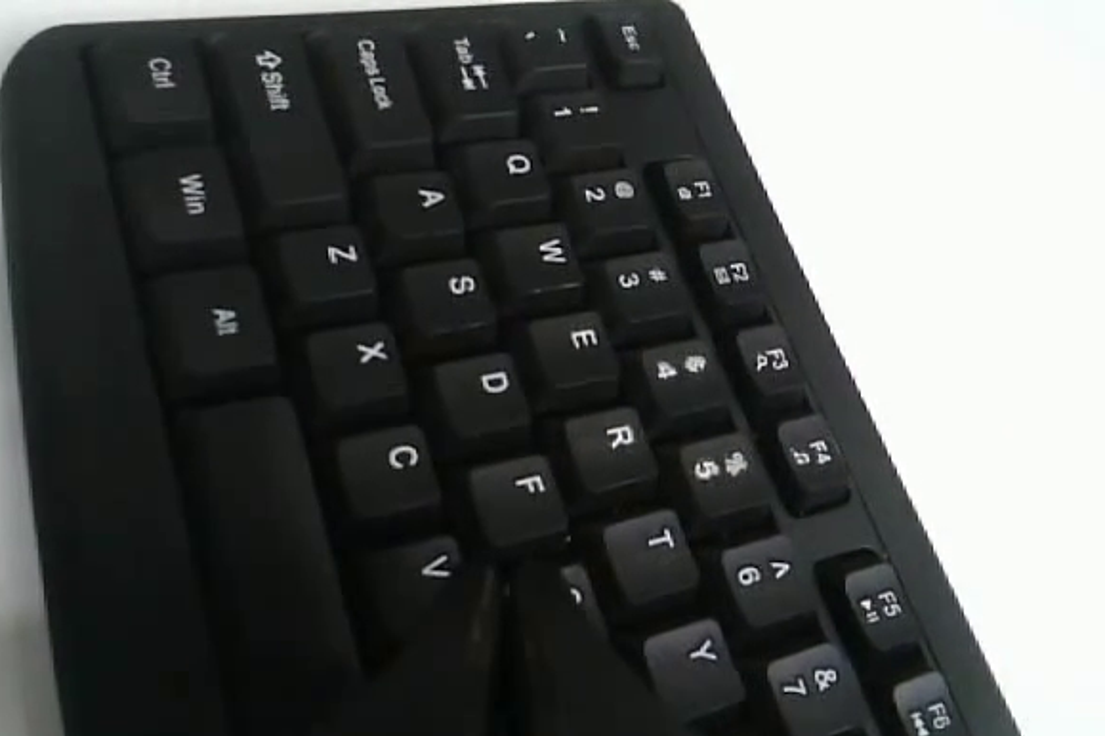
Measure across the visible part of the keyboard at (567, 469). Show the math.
True size ≈ 14.9 cm
Edges: (33, 495), (886, 454)
Size in pixels = √((886 − 33)² + (495 − 454)²) = 854 px
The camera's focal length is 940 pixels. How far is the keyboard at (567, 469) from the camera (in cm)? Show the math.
Distance from the camera = focal length × true size / size in pixels = 940 × 14.9 / 854 = 16.4 cm
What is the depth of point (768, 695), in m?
0.152
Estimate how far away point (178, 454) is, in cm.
14.5
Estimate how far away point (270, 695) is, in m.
0.133
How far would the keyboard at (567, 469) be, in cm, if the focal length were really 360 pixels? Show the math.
Distance from the camera = focal length × true size / size in pixels = 360 × 14.9 / 854 = 6.3 cm
